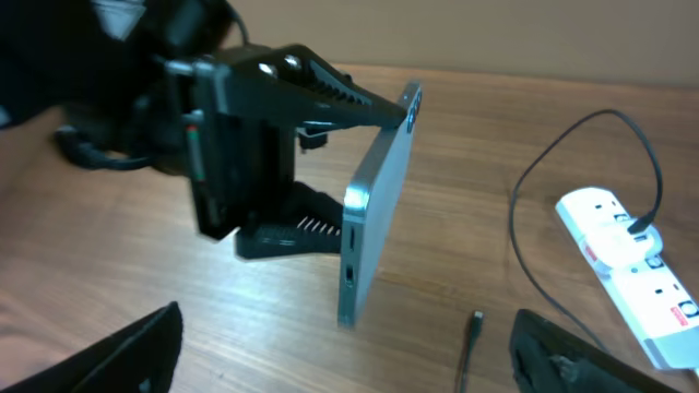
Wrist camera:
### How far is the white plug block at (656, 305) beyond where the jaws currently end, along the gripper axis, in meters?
around 0.220 m

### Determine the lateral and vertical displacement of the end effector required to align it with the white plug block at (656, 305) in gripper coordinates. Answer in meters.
right 0.326 m, then down 0.188 m

